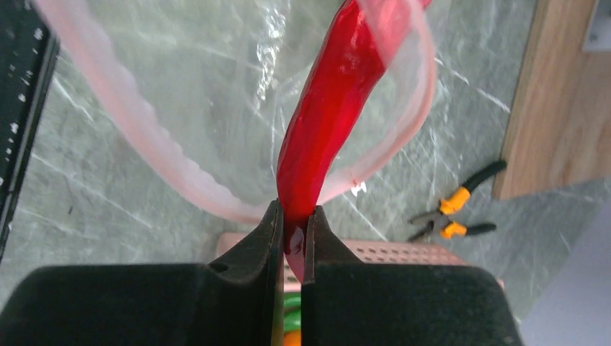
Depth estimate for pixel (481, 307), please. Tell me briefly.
3cm.
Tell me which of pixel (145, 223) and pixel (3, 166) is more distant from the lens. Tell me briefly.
Pixel (145, 223), by depth.
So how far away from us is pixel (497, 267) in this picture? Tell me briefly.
Estimated at 45cm.
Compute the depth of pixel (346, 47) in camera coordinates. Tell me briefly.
About 11cm from the camera.
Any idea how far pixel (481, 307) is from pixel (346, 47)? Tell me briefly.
Roughly 9cm.
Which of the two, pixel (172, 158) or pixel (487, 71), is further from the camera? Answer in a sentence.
My answer is pixel (487, 71).
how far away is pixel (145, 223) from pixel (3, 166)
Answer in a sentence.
I'd say 9cm.
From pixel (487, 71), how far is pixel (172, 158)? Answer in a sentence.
I'd say 31cm.
